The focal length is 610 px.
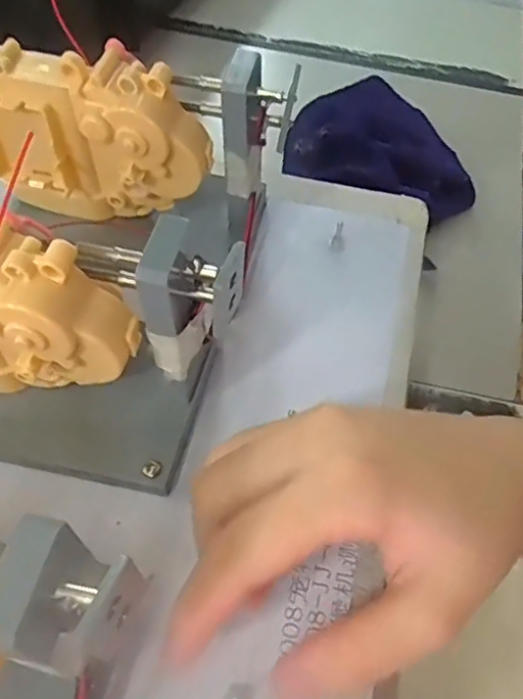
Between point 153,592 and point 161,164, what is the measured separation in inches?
6.44

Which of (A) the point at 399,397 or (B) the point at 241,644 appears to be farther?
(A) the point at 399,397

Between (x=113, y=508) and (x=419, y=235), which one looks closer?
(x=113, y=508)

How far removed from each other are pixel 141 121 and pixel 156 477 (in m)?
0.134

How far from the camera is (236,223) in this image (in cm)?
29.3

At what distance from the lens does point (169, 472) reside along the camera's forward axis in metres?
0.226

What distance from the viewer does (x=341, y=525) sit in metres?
0.167

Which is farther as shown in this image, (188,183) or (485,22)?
(485,22)

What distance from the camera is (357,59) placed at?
1.712 feet

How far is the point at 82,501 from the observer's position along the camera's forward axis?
22.9 cm

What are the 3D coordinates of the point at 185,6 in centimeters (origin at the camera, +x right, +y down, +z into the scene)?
(-6.7, -30.8, 56.5)

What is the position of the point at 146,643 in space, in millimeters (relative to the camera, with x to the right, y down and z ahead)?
(-37, 96, 200)

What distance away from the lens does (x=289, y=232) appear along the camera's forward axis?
311 mm

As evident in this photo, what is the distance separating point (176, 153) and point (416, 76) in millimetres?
340

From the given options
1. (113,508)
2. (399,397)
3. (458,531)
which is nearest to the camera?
(458,531)

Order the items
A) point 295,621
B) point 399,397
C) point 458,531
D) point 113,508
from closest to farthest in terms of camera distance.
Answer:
point 458,531 → point 295,621 → point 113,508 → point 399,397

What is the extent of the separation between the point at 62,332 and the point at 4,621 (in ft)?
0.281

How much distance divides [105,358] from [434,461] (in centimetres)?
10.9

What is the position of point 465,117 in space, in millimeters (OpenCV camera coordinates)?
(162, -183, 476)

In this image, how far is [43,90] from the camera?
9.63 inches

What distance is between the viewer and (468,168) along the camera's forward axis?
1.470 ft

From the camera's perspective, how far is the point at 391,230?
308 mm

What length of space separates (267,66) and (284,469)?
0.447 m
